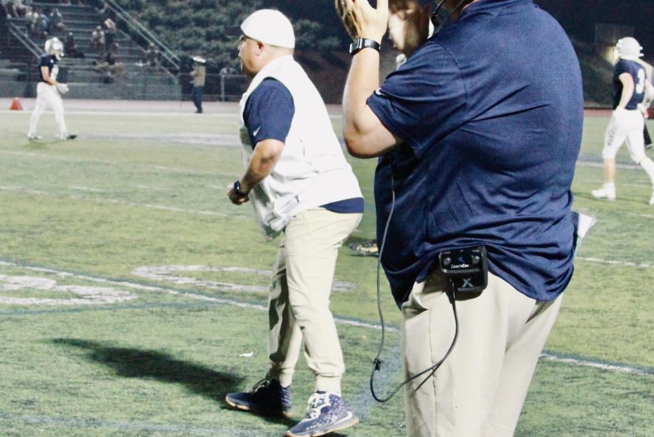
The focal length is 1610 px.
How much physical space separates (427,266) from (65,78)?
50.3 m

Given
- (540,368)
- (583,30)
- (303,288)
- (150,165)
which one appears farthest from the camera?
(583,30)

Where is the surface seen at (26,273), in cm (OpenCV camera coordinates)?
(-225, 41, 1204)

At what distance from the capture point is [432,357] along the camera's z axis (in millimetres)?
4403

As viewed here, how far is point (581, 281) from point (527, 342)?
7910 mm

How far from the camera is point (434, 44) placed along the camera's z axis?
438cm

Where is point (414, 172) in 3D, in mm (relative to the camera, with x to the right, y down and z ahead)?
(241, -126, 4454)

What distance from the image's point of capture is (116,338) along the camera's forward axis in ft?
31.2

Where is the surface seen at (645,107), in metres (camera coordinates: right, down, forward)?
(3.82, -1.33, 19.29)

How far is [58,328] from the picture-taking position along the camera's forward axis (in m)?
9.78

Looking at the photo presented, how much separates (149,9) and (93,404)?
57.6 m

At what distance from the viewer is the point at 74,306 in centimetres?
1066

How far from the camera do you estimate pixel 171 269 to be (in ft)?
41.1

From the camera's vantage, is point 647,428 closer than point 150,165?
Yes

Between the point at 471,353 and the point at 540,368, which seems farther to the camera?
the point at 540,368

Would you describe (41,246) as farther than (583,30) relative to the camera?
No

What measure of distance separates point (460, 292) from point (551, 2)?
75990 millimetres

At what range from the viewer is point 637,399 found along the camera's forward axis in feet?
26.5

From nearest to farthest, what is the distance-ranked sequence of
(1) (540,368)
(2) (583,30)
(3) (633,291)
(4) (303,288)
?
(4) (303,288) → (1) (540,368) → (3) (633,291) → (2) (583,30)

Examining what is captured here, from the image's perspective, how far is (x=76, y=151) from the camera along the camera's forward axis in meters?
25.8

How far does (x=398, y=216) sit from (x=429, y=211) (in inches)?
4.4

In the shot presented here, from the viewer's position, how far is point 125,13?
208 feet

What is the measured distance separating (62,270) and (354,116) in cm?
817
